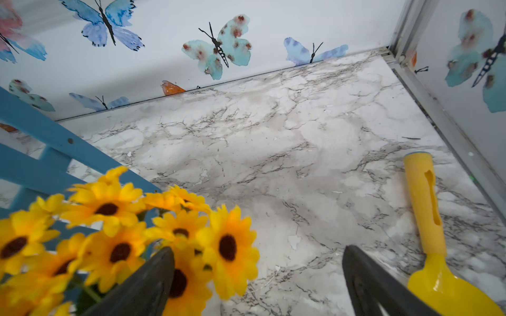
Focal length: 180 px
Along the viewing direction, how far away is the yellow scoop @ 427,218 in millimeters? 180
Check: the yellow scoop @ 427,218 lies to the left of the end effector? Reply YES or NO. NO
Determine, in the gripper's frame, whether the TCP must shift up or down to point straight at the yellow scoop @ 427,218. down
